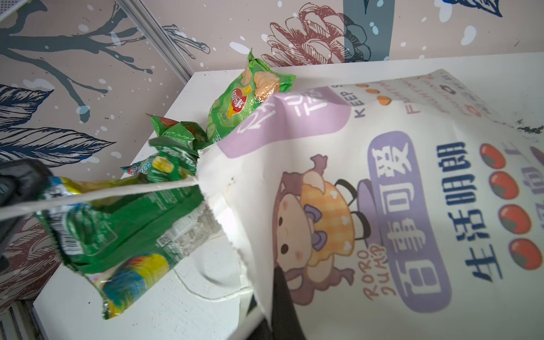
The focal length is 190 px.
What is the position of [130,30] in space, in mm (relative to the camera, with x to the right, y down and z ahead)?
(-408, -369, 549)

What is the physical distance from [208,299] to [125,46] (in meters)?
0.66

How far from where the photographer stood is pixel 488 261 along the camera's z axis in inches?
3.64

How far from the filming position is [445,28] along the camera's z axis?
322mm

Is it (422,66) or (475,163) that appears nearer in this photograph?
(475,163)

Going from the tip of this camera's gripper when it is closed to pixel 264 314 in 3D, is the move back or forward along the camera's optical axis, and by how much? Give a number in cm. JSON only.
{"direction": "back", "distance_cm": 3.0}

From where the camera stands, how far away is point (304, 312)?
3.60 inches

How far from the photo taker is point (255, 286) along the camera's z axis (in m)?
0.07

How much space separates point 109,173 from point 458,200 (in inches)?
29.57

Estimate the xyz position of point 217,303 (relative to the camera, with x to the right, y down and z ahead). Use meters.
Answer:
(-0.081, 0.192, 0.287)

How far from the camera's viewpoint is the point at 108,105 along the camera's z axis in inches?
21.28

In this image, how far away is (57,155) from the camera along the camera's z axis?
0.47m

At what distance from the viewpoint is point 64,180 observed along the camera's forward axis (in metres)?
0.13

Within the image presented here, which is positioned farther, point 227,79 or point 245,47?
point 227,79

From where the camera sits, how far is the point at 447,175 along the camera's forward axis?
4.19 inches

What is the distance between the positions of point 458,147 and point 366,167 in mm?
51

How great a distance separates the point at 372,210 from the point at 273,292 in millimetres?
71

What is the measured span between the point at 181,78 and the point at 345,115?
2.436ft

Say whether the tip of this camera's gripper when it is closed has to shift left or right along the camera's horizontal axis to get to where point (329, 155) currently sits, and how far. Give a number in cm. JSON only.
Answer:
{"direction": "right", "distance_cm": 3.8}

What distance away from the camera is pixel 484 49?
320 millimetres

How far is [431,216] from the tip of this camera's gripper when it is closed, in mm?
92

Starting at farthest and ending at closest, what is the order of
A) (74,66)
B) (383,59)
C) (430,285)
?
(74,66) → (383,59) → (430,285)

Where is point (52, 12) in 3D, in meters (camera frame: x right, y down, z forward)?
(-0.491, -0.326, 0.427)

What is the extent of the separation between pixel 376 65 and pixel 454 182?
0.36 meters

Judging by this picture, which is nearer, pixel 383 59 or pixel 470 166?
pixel 470 166

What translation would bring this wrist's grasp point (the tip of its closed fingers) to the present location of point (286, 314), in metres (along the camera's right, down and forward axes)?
(0.006, -0.004, -0.030)

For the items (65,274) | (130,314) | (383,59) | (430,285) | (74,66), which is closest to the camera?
(430,285)
